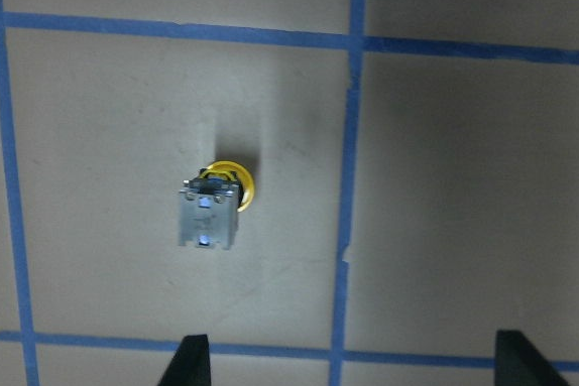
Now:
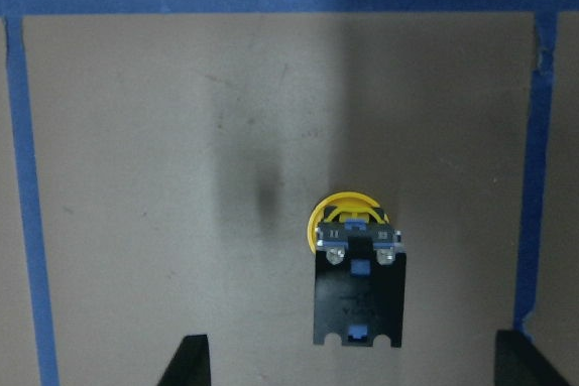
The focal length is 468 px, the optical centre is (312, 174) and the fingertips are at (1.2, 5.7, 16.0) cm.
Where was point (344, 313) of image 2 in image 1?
[196, 228]
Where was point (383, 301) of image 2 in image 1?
[219, 223]
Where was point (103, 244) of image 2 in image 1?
[60, 187]
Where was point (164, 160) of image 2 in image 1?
[103, 132]
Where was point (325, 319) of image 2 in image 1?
[184, 232]
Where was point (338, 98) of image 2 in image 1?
[219, 98]
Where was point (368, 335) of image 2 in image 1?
[210, 241]
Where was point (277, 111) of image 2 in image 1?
[179, 104]
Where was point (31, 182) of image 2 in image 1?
[11, 142]
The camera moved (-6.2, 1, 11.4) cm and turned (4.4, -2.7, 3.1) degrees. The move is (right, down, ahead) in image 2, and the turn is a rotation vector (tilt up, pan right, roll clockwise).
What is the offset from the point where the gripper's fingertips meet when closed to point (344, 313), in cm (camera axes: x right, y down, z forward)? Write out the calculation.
Match in image 1: (196, 228)
Lens distortion: small
Without the rotation = (196, 228) rotated by (-4.4, 2.7, -3.1) degrees = (222, 270)
Disparity in x = 222 - 344 = -122 px
Pixels from centre = 222 - 312 = -90 px
Depth = (focal length * move right - pixels from centre * move ahead) / disparity = (468 * (-6.2) - (-90) * 11.4) / (-122) = (-2901.6 - (-1026)) / (-122) = -1875.6 / (-122) = 15.4 cm
Right of the camera = (x - centre x) * depth / focal length = (344 - 312) * 15.4 / 468 = 1.1 cm
Down from the camera = (y - centre y) * depth / focal length = (313 - 174) * 15.4 / 468 = 4.6 cm
Offset = (right, down, depth) - fingertips = (1.1, 4.6, 15.4) - (1.2, 5.7, 16.0) = (-0.1, -1.1, -0.6) cm
Would the fingertips close on that exact spot? maybe
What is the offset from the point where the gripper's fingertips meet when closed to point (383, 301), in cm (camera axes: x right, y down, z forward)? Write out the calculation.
Match in image 1: (219, 223)
Lens distortion: small
Without the rotation = (219, 223) rotated by (-4.4, 2.7, -3.1) degrees = (245, 264)
Disparity in x = 245 - 383 = -138 px
Pixels from centre = 245 - 312 = -67 px
Depth = (focal length * move right - pixels from centre * move ahead) / disparity = (468 * (-6.2) - (-67) * 11.4) / (-138) = (-2901.6 - (-763.8)) / (-138) = -2137.8 / (-138) = 15.5 cm
Right of the camera = (x - centre x) * depth / focal length = (383 - 312) * 15.5 / 468 = 2.4 cm
Down from the camera = (y - centre y) * depth / focal length = (301 - 174) * 15.5 / 468 = 4.2 cm
Offset = (right, down, depth) - fingertips = (2.4, 4.2, 15.5) - (1.2, 5.7, 16.0) = (1.2, -1.5, -0.5) cm
Would the fingertips close on that exact spot? maybe
